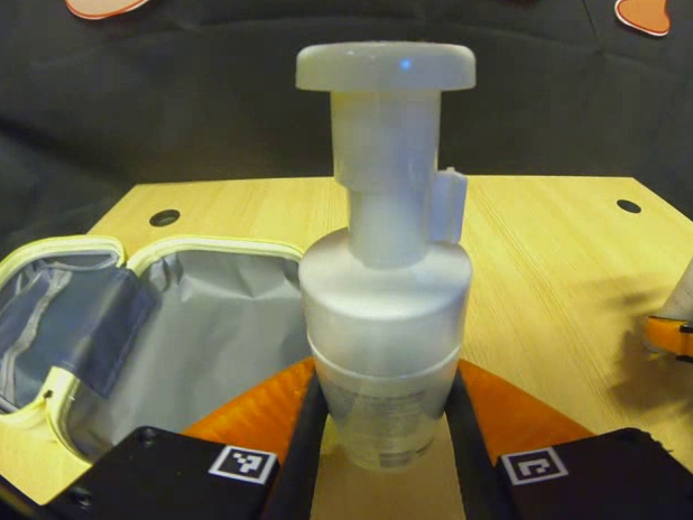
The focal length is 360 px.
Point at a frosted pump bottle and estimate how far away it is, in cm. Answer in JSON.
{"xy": [386, 271], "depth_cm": 8.6}
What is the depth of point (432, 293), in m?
0.083
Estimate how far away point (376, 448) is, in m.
0.112
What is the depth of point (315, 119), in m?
0.571
